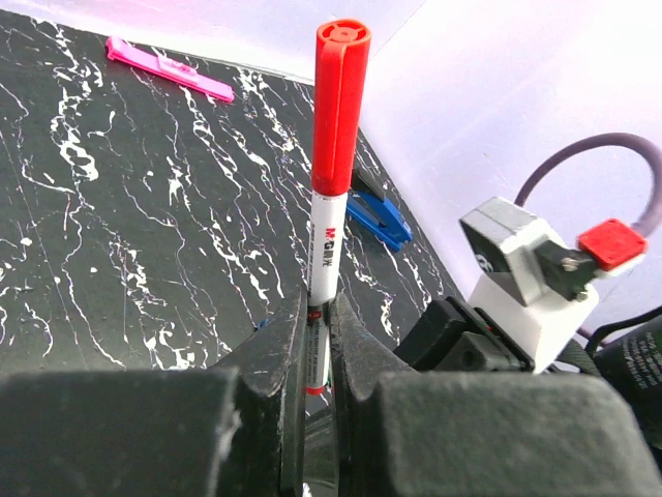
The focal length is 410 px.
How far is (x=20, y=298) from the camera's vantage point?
27.5 cm

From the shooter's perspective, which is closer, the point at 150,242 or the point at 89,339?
the point at 89,339

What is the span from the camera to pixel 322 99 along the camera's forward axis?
94 mm

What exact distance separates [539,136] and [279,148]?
1.389ft

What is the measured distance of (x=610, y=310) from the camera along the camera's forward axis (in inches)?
24.79

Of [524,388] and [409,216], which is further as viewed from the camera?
[409,216]

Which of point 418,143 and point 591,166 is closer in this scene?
point 591,166

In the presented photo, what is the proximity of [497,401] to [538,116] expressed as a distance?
29.20 inches

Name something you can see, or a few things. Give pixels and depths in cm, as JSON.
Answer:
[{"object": "red cap", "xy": [340, 104], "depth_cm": 9.3}, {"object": "white pen", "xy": [328, 249], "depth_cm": 12.3}, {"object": "pink marker", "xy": [171, 67], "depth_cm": 49.0}]

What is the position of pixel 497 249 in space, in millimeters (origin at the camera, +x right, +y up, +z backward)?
(77, 1, -180)

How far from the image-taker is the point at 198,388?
0.107ft

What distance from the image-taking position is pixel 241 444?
0.115 feet

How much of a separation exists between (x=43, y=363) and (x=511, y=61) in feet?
2.447

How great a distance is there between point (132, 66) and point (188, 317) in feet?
1.018

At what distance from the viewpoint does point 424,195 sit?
2.587ft

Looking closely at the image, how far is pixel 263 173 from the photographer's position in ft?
1.714

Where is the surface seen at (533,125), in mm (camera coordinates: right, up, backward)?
(343, 205, -659)

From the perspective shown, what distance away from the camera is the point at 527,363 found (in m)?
0.183
